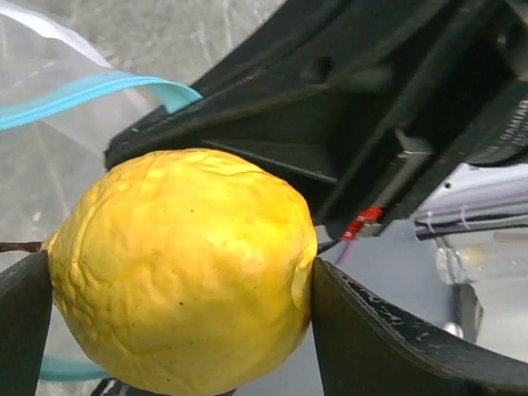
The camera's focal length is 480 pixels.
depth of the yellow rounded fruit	11.4 centimetres.
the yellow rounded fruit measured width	6.9 centimetres.
